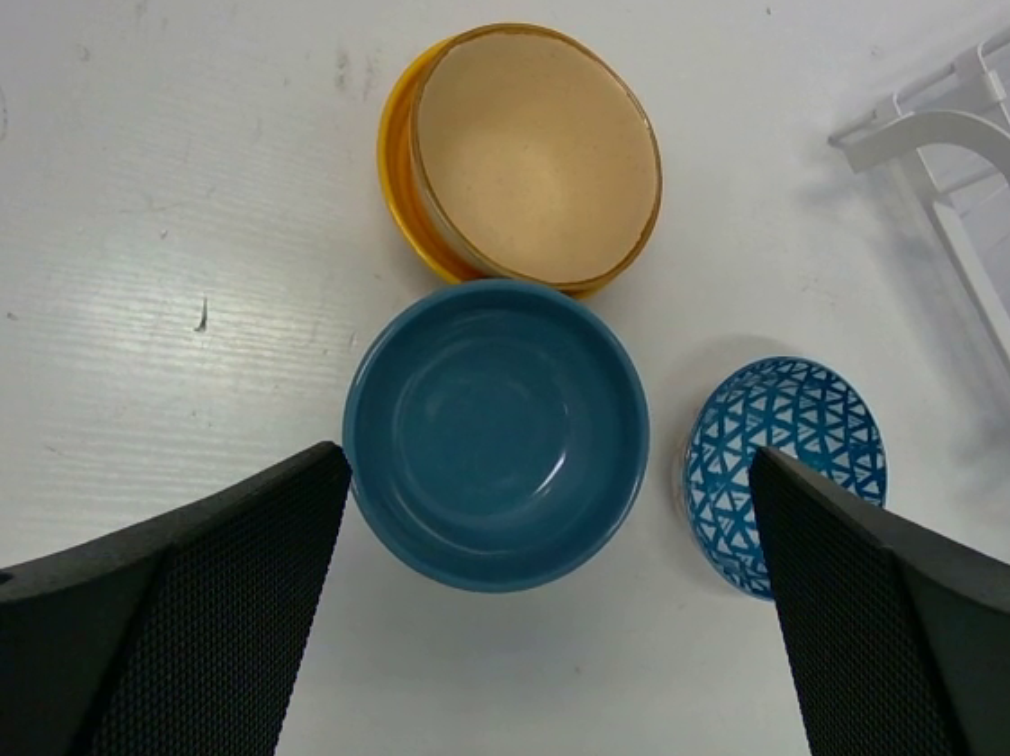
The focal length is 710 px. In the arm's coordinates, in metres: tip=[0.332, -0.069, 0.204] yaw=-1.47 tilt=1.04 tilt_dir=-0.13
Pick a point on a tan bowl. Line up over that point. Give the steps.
Tan bowl: pixel (533, 141)
Spot straight below the gripper: (427, 454)
Error right in the image ≈ 0.047 m
Error up in the image ≈ 0.149 m
Image right, in the arm's axes = (cos(yaw), sin(yaw)) = (cos(-1.47), sin(-1.47)) = (0.101, -0.995)
Image up, in the arm's axes = (-sin(yaw), cos(yaw)) = (0.995, 0.101)
Move = error right · image right + error up · image up = 0.047 · (0.101, -0.995) + 0.149 · (0.995, 0.101) = (0.153, -0.032) m
Target = tip + move = (0.332, -0.069) + (0.153, -0.032) = (0.485, -0.101) m
Length of the move = √(0.153² + (-0.032)²) = 0.156 m
Lined up already (within 0.02 m)? 0.156 ≥ 0.02, so no
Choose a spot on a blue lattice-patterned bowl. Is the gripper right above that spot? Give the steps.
Blue lattice-patterned bowl: pixel (785, 402)
Spot straight below the gripper: (427, 454)
Error right in the image ≈ 0.191 m
Error up in the image ≈ 0.030 m
Image right, in the arm's axes = (cos(yaw), sin(yaw)) = (cos(-1.47), sin(-1.47)) = (0.101, -0.995)
Image up, in the arm's axes = (-sin(yaw), cos(yaw)) = (0.995, 0.101)
Move = error right · image right + error up · image up = 0.191 · (0.101, -0.995) + 0.030 · (0.995, 0.101) = (0.049, -0.187) m
Target = tip + move = (0.332, -0.069) + (0.049, -0.187) = (0.381, -0.256) m
Length of the move = √(0.049² + (-0.187)²) = 0.193 m
Lined up (within 0.02 m)? 0.193 ≥ 0.02, so no
